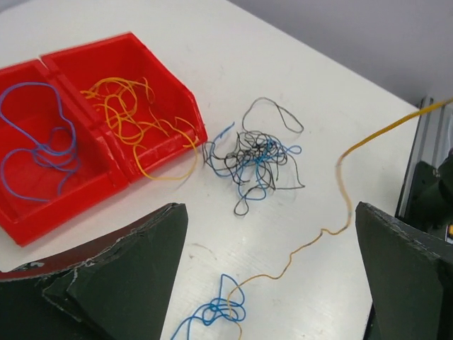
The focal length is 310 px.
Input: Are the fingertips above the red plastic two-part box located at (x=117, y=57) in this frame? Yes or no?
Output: No.
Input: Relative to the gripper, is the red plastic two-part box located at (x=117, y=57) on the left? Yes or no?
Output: yes
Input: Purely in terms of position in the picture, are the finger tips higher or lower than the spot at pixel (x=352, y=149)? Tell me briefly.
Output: The finger tips are lower in the picture.
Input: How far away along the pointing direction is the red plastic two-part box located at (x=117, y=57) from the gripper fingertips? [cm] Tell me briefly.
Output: Around 31.2 centimetres forward.
